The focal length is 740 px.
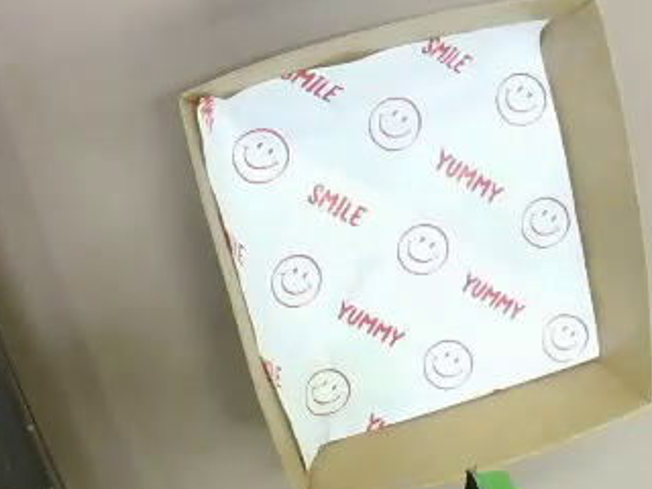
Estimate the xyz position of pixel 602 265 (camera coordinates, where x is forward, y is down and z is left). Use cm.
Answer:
(25.1, 0.7, -9.9)

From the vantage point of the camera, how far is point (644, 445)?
28.2cm

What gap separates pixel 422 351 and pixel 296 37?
4.59 inches

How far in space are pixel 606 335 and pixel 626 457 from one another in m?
0.063

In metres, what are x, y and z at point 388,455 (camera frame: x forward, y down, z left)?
(0.249, 0.073, -0.022)

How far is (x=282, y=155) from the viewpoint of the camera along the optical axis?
9.16 inches

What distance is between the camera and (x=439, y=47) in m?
0.233

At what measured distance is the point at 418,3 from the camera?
0.761 feet

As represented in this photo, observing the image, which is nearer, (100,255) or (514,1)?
(514,1)

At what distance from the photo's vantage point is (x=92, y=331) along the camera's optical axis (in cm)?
24.2

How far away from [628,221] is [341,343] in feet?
0.350

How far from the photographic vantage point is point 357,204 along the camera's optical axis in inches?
9.57

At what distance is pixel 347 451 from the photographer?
255mm

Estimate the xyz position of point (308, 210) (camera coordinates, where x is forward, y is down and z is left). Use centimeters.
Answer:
(24.0, -1.1, 0.6)

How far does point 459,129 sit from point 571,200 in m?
0.050

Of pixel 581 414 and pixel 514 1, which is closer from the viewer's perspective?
pixel 514 1

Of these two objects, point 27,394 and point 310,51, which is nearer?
point 310,51

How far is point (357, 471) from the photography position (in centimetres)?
24.5

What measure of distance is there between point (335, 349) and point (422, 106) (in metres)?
0.088

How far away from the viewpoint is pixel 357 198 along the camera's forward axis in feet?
0.795
